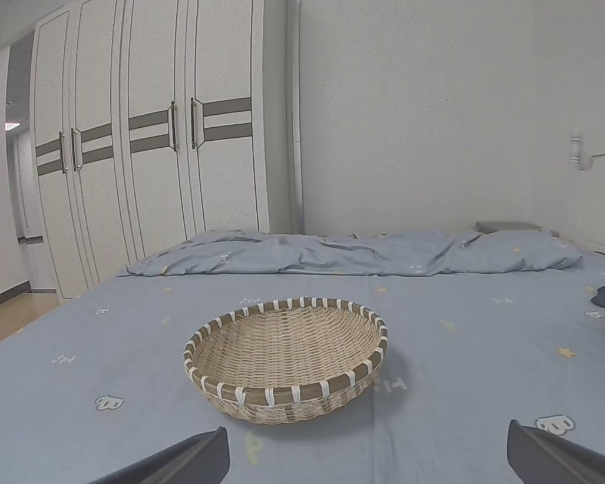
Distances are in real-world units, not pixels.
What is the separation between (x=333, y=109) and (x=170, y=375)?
1755 mm

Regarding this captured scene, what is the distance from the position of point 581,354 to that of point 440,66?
6.121ft

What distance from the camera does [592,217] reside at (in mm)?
1018

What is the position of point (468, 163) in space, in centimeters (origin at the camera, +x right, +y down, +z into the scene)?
(102.8, -52.5, 173.8)

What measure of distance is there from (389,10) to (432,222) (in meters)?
1.39

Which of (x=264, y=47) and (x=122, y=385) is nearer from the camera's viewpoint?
(x=122, y=385)

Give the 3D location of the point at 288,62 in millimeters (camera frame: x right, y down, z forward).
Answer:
(-118, -1105, 1791)

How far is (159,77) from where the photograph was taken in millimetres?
1436

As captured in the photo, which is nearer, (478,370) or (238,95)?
(478,370)

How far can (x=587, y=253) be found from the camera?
0.93 metres

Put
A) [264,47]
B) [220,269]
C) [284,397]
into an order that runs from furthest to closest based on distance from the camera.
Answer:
[264,47], [220,269], [284,397]

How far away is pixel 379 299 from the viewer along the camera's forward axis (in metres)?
0.69

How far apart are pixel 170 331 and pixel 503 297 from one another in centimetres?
76.6

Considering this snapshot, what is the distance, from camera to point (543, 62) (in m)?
1.40

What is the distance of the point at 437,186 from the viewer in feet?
5.90

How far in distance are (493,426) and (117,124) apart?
1.94m

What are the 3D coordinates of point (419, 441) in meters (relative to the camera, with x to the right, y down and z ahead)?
(0.121, 0.220, 0.275)

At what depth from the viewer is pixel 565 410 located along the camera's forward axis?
0.26 meters

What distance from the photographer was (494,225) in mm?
1639

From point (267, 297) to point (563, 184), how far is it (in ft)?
5.44

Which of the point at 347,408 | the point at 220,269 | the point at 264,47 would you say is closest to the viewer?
the point at 347,408

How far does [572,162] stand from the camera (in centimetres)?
116.0

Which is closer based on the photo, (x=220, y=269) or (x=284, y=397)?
(x=284, y=397)
